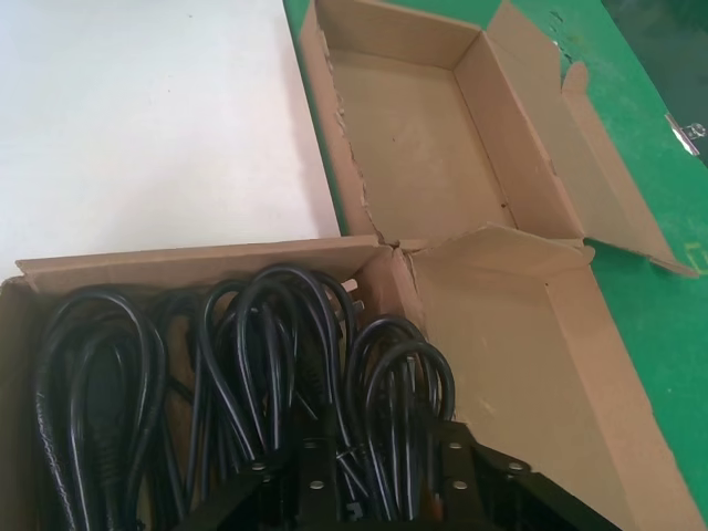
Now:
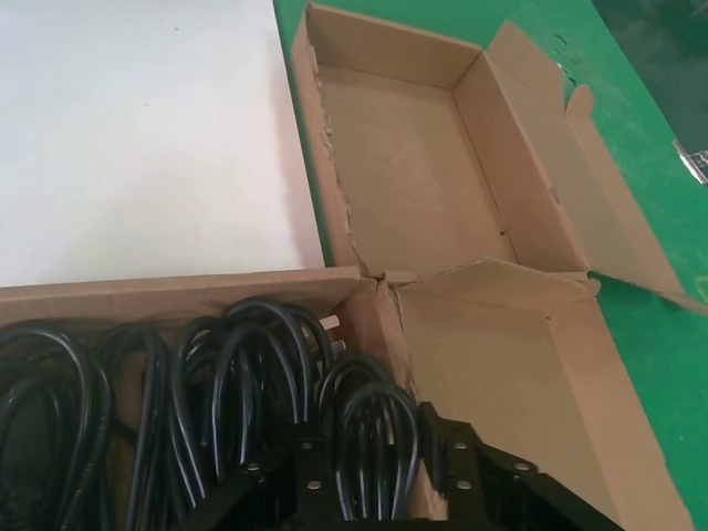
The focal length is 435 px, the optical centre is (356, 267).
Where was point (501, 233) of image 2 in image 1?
[502, 206]
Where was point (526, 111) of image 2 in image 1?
[524, 88]
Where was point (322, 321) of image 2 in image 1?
[344, 284]
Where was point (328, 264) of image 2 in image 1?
[344, 234]
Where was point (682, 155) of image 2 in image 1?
[674, 128]
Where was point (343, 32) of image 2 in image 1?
[349, 15]
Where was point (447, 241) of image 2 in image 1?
[452, 214]
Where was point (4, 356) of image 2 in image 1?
[74, 317]
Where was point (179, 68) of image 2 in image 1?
[196, 53]
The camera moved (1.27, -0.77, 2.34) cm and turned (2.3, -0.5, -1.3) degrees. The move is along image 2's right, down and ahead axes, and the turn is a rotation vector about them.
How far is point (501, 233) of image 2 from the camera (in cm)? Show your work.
In image 1: (502, 206)
Lens distortion: small
Without the rotation = (502, 206) rotated by (-2.3, 0.5, 1.3) degrees = (507, 227)
Parallax in x = 507 − 501 = 6 px, too small to triangulate
Depth by eye ≈ 36.7 cm
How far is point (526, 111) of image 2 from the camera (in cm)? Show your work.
In image 1: (524, 88)
Lens distortion: small
Without the rotation = (524, 88) rotated by (-2.3, 0.5, 1.3) degrees = (530, 111)
Parallax in x = 530 − 526 = 4 px, too small to triangulate
Depth by eye ≈ 39.2 cm
